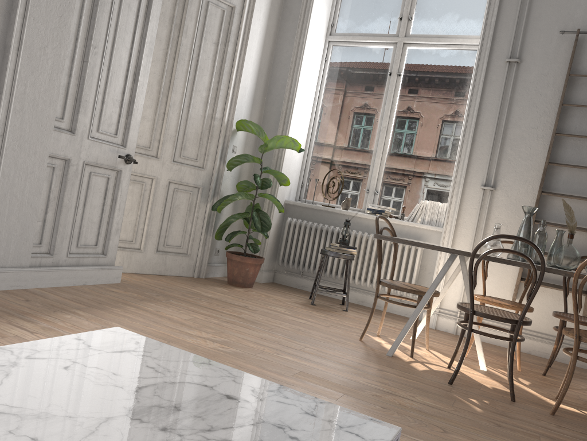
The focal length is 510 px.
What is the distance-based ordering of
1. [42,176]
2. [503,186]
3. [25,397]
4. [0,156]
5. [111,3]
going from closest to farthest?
[25,397] < [0,156] < [42,176] < [111,3] < [503,186]

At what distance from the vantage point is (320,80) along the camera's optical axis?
19.3ft

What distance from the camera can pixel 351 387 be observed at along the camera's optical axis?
2573 millimetres

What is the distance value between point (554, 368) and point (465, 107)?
105 inches

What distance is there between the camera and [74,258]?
3.70m

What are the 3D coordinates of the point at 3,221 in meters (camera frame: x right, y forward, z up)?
(-1.79, 3.14, 0.02)

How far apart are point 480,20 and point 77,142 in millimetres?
4096

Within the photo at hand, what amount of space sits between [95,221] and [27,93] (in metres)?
1.07

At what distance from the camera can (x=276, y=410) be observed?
1.09 m

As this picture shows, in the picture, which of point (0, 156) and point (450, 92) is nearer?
point (0, 156)

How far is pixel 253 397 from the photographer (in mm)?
1138

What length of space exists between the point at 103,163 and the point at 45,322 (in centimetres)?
147

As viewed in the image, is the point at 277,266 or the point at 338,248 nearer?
the point at 338,248

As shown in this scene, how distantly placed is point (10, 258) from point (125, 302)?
765 millimetres

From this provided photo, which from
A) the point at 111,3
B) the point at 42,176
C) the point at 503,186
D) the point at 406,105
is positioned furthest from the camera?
the point at 406,105

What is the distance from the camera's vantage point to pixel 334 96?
19.2ft

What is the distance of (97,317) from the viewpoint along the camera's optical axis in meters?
2.97

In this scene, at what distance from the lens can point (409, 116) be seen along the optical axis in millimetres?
5465

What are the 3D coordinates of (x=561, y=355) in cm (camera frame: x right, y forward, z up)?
(225, 427, -110)

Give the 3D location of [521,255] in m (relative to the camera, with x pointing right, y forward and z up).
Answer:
(1.28, 2.84, -0.17)

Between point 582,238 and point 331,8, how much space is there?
365 cm

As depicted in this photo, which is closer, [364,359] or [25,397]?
[25,397]

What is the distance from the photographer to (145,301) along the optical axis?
3.62m
